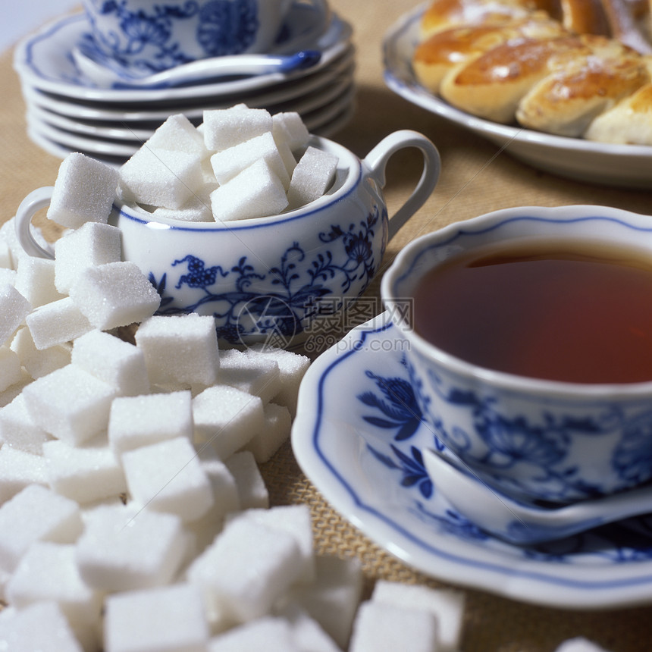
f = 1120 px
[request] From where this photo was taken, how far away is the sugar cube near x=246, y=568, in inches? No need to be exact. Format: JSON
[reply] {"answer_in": 10}
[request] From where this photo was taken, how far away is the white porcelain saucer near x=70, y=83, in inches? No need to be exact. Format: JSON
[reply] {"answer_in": 17}
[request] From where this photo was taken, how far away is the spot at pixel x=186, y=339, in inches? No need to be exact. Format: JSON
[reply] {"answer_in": 12}
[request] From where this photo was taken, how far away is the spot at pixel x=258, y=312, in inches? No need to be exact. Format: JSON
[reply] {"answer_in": 13}
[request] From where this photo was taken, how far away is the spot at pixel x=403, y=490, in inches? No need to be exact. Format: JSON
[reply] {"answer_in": 11}
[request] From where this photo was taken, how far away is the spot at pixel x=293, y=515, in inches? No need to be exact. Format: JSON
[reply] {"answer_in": 11}
